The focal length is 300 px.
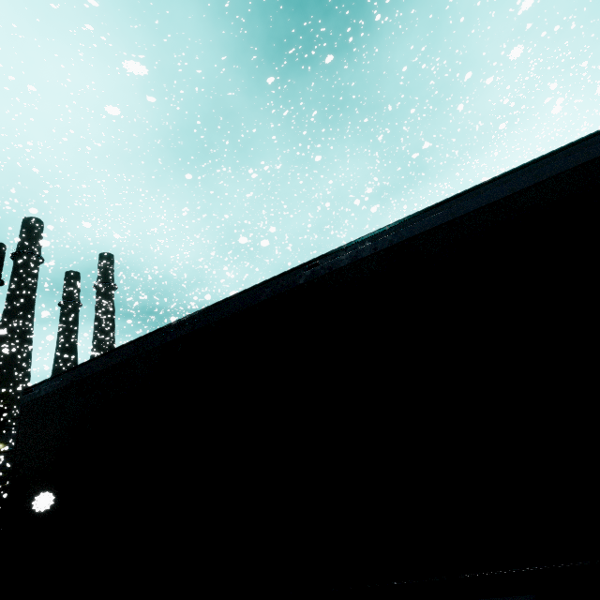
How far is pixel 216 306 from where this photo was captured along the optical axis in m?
3.63

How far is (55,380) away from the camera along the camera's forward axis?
4434mm

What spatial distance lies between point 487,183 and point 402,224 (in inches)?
31.4

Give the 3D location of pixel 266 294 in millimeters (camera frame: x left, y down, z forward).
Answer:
(368, -57, 3318)

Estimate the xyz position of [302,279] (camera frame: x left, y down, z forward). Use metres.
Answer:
(-0.02, -0.21, 3.19)

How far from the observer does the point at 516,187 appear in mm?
2605

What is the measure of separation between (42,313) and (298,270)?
805 cm

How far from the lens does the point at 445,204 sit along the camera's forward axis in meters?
2.86

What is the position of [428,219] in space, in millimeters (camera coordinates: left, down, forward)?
(-1217, -757, 2832)

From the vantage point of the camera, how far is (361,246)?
10.1 feet

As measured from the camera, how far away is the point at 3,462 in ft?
134

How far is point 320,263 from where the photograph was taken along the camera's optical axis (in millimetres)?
3223

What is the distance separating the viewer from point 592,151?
2.45 m

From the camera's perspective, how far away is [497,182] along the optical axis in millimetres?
2732
